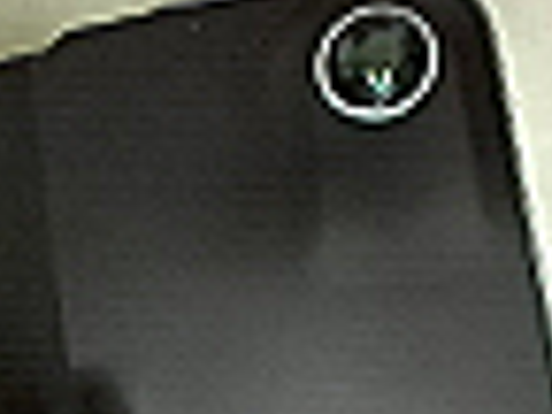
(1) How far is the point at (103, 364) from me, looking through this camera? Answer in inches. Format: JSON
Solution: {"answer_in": 12.9}
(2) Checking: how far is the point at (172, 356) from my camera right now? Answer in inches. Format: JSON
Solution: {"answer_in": 13.0}
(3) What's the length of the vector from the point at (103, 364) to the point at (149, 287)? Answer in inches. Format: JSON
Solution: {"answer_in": 1.8}
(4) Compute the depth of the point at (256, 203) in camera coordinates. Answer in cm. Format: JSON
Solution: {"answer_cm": 33.9}
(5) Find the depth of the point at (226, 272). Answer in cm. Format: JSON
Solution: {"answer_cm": 33.5}
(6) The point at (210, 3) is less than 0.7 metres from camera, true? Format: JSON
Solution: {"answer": true}
